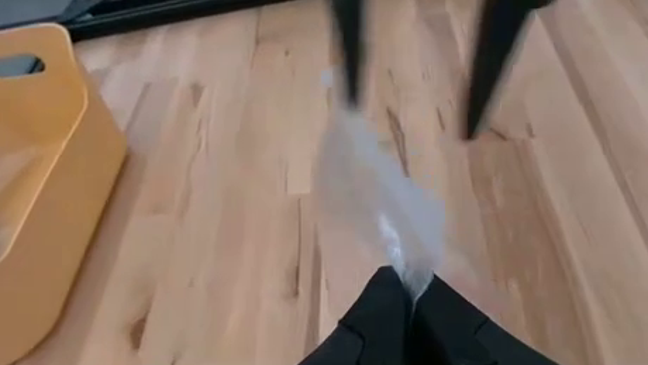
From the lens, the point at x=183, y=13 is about 25.0 inches away.
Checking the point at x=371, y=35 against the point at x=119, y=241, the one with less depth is the point at x=119, y=241.
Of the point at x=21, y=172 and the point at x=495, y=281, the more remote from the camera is the point at x=21, y=172.
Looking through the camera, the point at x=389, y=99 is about 17.5 inches away.
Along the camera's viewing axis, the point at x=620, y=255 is 11.4 inches out.
